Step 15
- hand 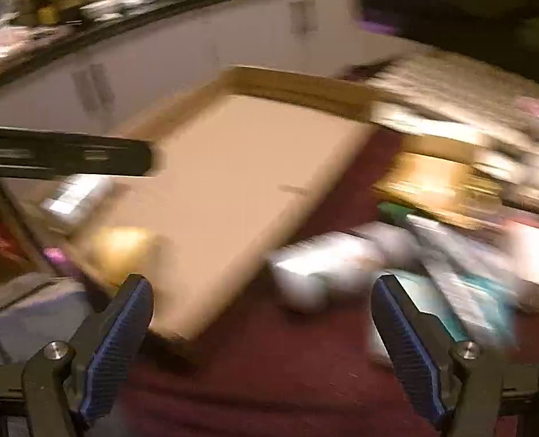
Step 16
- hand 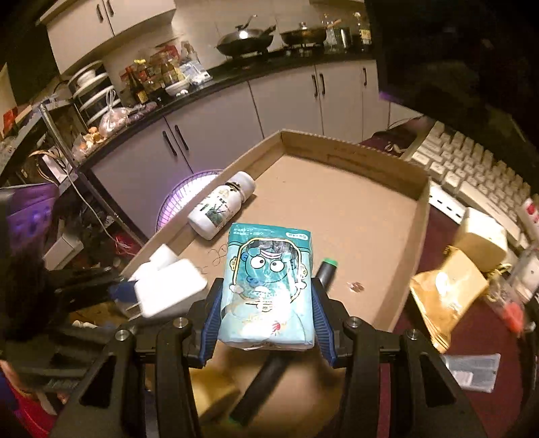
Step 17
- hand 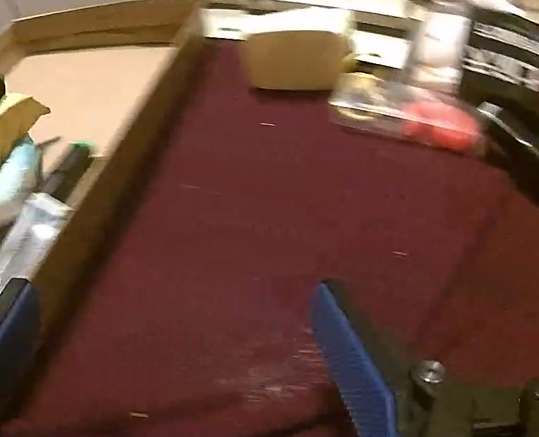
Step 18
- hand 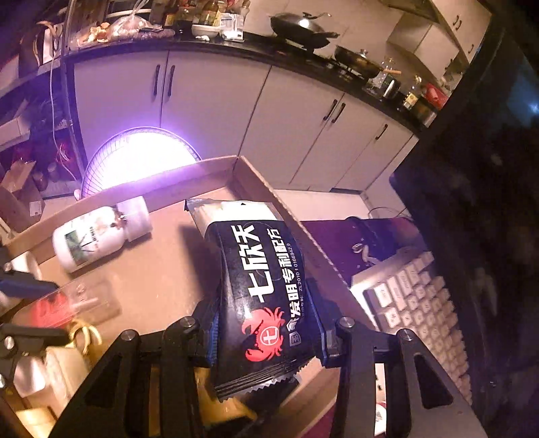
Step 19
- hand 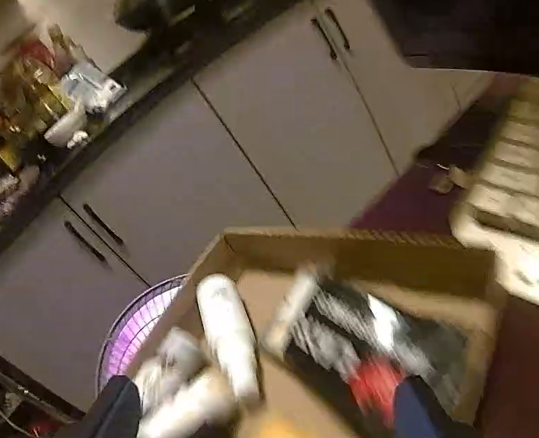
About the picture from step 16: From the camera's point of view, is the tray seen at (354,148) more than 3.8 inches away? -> Yes
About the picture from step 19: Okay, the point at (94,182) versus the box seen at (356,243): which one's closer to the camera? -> Between the point at (94,182) and the box seen at (356,243), the one more in the foreground is the box seen at (356,243).
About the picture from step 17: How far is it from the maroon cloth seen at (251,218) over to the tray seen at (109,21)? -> The vector from the maroon cloth seen at (251,218) to the tray seen at (109,21) has a length of 8.9 inches.
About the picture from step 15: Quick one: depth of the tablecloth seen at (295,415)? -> The estimated depth of the tablecloth seen at (295,415) from the camera is 6.6 inches.
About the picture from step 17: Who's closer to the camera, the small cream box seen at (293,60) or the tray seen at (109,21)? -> Measured from the camera, the closer of the small cream box seen at (293,60) and the tray seen at (109,21) is the small cream box.
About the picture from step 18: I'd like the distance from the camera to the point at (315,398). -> The depth of the point at (315,398) is 4.2 inches.
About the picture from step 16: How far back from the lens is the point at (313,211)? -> The range from the camera to the point at (313,211) is 8.3 inches.
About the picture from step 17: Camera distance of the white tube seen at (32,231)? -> The white tube seen at (32,231) has a depth from the camera of 7.4 inches.
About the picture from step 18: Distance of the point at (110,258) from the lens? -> Measured from the camera, the point at (110,258) is 5.0 inches away.
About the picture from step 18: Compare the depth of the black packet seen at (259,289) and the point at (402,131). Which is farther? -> Given the black packet seen at (259,289) and the point at (402,131), the farther one from the lens is the point at (402,131).
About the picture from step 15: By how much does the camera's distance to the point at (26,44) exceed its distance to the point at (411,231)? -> Along the optical axis, the point at (26,44) is offset behind the point at (411,231) by 20.6 inches.
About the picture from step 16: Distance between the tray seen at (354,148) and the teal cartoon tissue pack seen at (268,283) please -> The distance from the tray seen at (354,148) to the teal cartoon tissue pack seen at (268,283) is 7.5 inches.
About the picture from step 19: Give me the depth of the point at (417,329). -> Looking through the camera, the point at (417,329) is about 7.3 inches away.
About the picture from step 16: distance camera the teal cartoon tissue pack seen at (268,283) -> The camera's distance to the teal cartoon tissue pack seen at (268,283) comes out to 4.2 inches.
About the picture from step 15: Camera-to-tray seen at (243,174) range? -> Measured from the camera, the tray seen at (243,174) is 12.3 inches away.
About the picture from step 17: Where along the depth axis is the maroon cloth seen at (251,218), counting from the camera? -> Seen from the camera, the maroon cloth seen at (251,218) lies at a depth of 8.2 inches.
